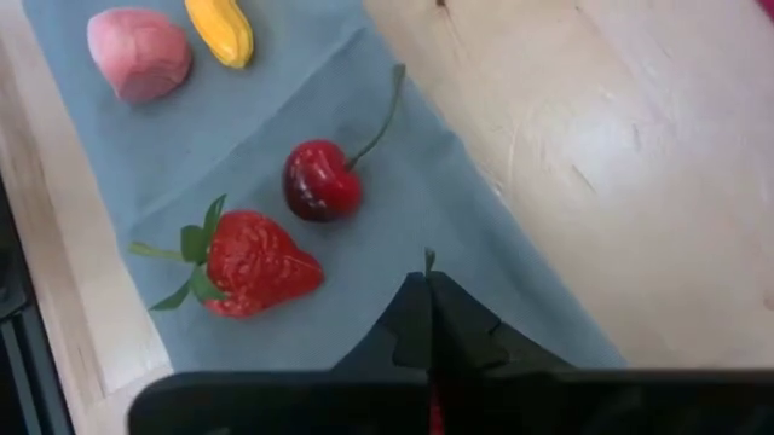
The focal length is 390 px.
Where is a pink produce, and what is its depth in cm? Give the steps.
Position in the image: (138, 44)
Edges: (98, 65), (184, 36)
Apparent size = √((184 − 98)² + (65 − 36)²) = 91 px
Real size ≈ 3.0 cm
Distance from the camera = focal length × real size / apparent size = 390 × 3.0 / 91 = 12.9 cm
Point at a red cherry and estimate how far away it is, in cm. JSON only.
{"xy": [321, 181], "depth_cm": 11.0}
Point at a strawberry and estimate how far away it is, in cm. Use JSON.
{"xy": [254, 272], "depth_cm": 10.7}
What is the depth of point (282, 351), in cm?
12.0
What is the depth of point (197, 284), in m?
0.10
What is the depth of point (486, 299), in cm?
10.7
